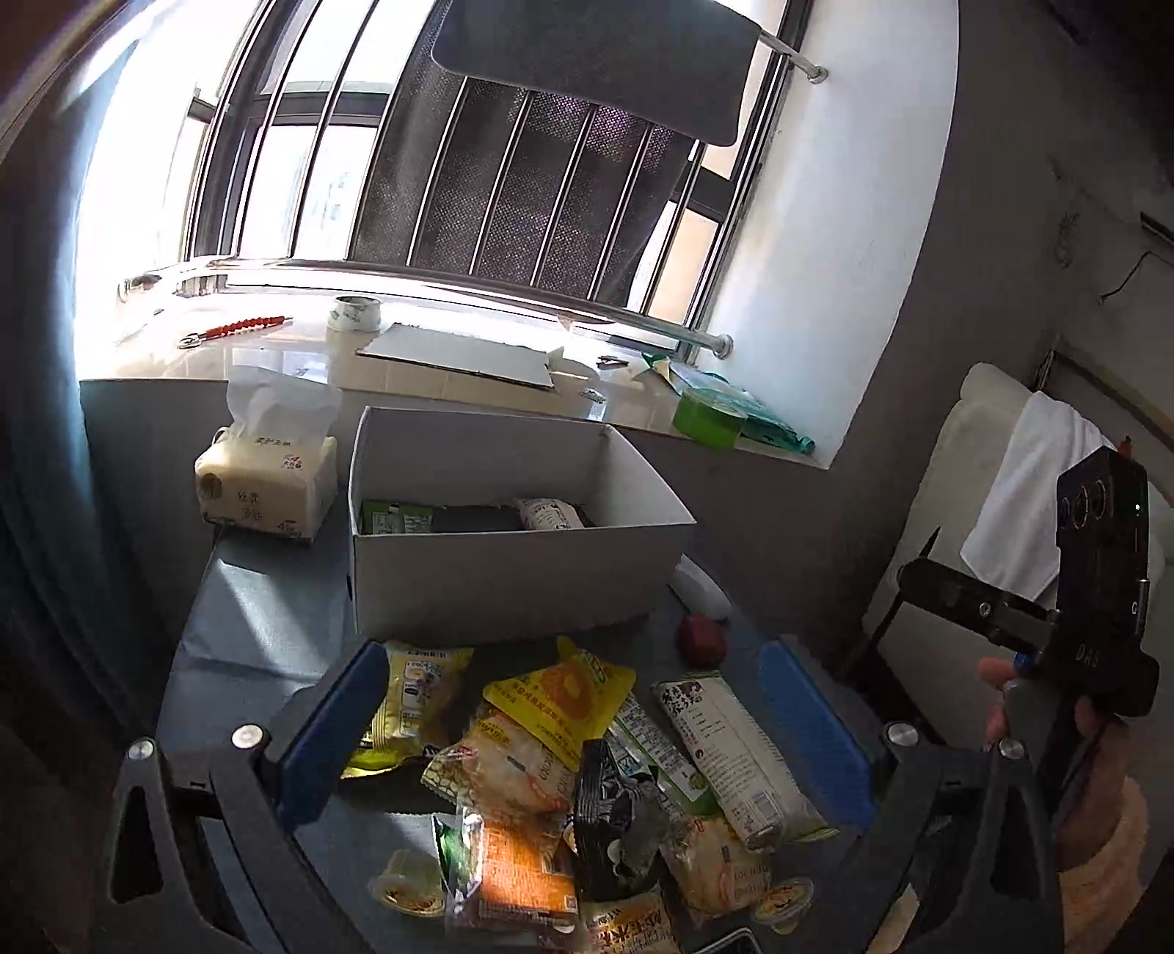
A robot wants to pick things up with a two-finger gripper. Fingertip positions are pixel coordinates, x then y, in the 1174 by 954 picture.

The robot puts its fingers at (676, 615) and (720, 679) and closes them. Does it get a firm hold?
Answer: No

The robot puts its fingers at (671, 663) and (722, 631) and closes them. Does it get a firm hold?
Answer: Yes

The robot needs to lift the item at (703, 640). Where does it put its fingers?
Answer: [[668, 654], [732, 655]]

